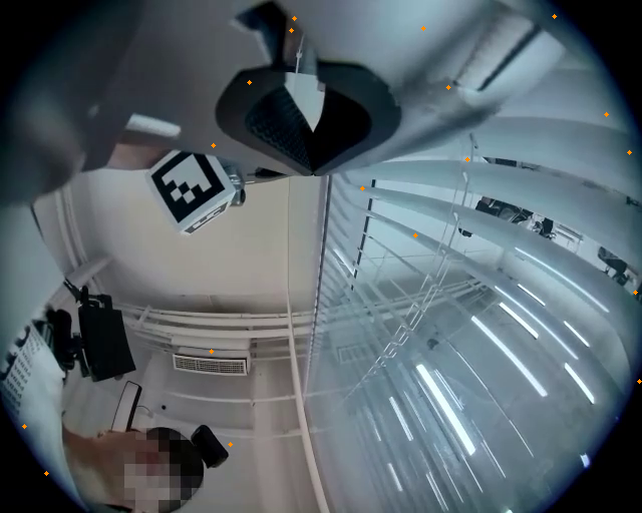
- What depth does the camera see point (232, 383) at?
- It's 5.0 feet away.
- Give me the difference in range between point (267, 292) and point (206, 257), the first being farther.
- Close to 1.2 feet.
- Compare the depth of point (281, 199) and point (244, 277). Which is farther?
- Point (244, 277) lies farther out.
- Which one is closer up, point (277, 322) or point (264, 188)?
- The nearer one is point (264, 188).
